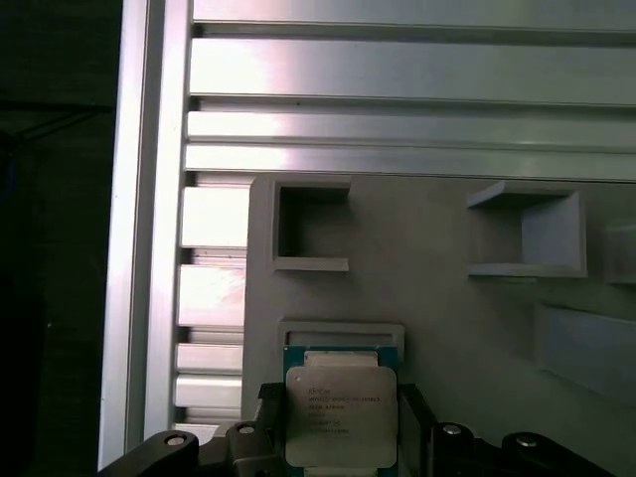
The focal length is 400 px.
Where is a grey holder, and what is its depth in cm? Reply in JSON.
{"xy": [527, 228], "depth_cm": 18.9}
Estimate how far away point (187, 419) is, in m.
0.198
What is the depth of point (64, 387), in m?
1.015
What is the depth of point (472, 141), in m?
0.203
